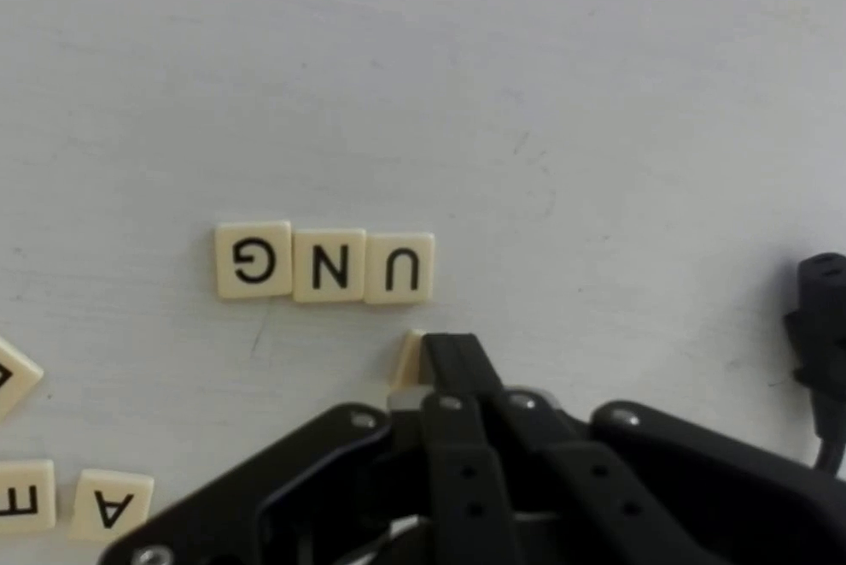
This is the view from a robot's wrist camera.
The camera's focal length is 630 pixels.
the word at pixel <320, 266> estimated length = 5.7 cm
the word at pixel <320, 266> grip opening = 1.9 cm
